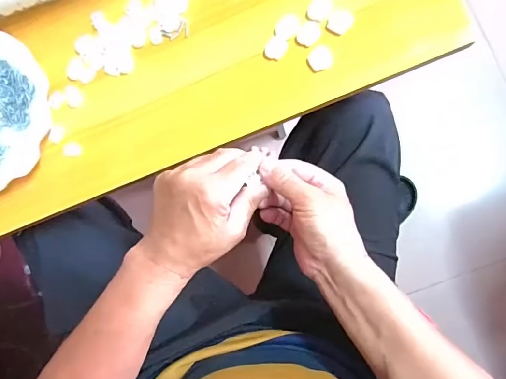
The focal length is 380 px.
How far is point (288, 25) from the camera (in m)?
0.384
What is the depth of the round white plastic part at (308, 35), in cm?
38.3
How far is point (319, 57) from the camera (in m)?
0.381
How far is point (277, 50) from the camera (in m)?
0.383
